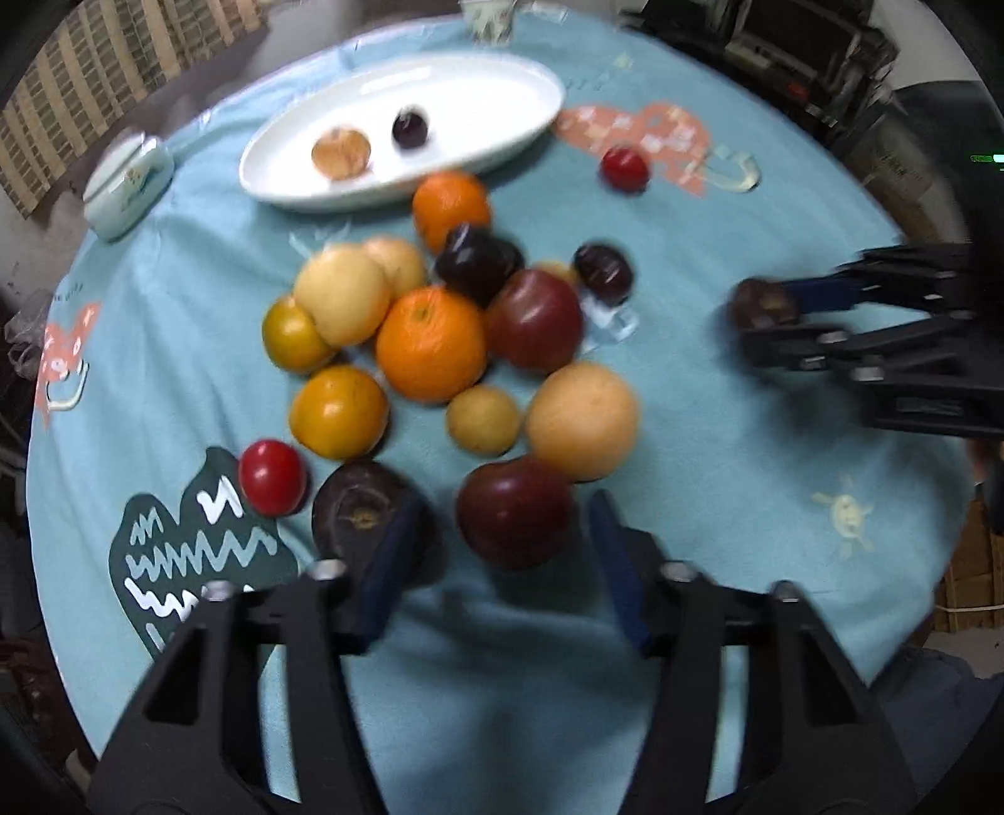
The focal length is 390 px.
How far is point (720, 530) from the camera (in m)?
0.136
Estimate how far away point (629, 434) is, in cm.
13.4
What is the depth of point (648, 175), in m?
0.201
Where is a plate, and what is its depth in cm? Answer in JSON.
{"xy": [486, 106], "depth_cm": 25.7}
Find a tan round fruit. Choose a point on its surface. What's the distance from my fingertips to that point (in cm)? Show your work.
Where the fingertips would meet: at (501, 498), depth: about 13.1 cm
Tan round fruit: at (583, 417), depth: about 12.9 cm
Ahead = object depth - fingertip depth = 12.9 - 13.1 = -0.2 cm
Right of the fingertips: about 2.8 cm
Down from the fingertips: about -2.8 cm
Total distance = sqrt(ahead^2 + right^2 + down^2) = sqrt((-0.2)^2 + 2.8^2 + (-2.8)^2) = 4.0 cm
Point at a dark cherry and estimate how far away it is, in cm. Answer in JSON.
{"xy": [604, 270], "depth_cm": 16.6}
